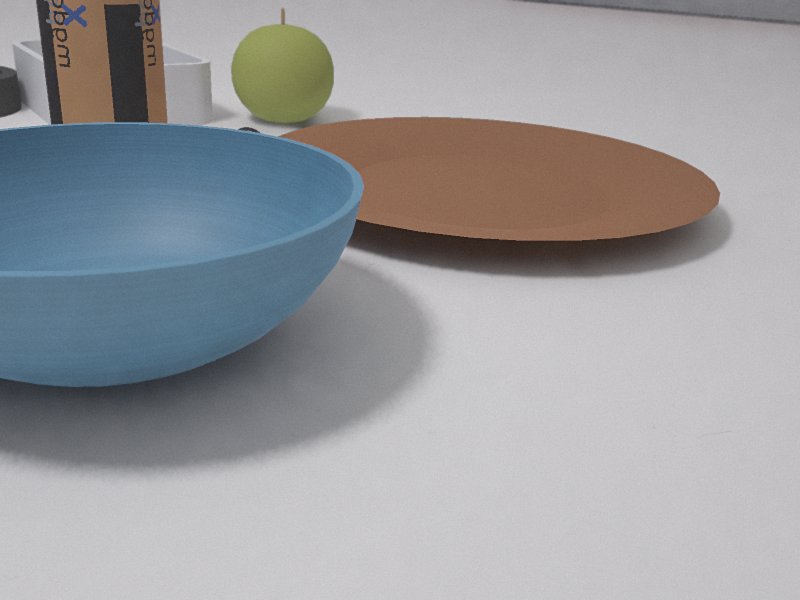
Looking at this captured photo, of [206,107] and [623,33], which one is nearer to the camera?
[206,107]

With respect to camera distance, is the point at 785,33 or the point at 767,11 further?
the point at 767,11

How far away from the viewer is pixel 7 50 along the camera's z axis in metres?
0.81

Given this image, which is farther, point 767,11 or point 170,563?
point 767,11

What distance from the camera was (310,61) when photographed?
0.53 metres

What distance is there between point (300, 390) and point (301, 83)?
1.108 ft

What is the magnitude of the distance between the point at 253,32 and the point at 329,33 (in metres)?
0.57

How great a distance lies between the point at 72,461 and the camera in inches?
7.88

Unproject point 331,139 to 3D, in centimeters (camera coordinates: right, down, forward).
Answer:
(-3.9, -9.2, 47.0)

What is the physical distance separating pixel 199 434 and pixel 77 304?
0.05 metres

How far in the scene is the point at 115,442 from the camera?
0.683ft

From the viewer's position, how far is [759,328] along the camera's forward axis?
29.2 centimetres

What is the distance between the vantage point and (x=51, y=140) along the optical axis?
0.30 m

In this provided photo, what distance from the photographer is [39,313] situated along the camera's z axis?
180mm

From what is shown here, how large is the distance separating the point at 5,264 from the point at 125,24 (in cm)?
13.4

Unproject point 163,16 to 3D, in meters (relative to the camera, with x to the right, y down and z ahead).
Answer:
(-0.339, -0.407, 1.176)

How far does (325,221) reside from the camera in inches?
8.56

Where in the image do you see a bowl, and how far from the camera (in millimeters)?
(155,219), 311 millimeters
